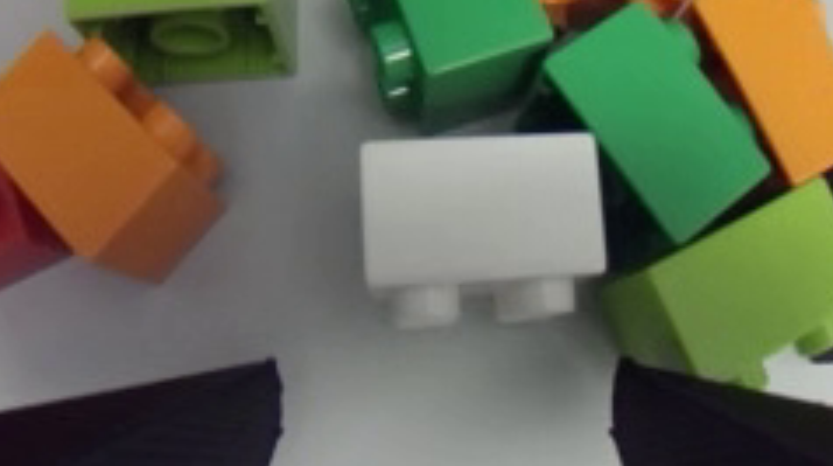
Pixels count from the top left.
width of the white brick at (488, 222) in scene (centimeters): 2
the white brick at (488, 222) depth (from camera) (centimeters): 10
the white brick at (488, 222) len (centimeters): 3
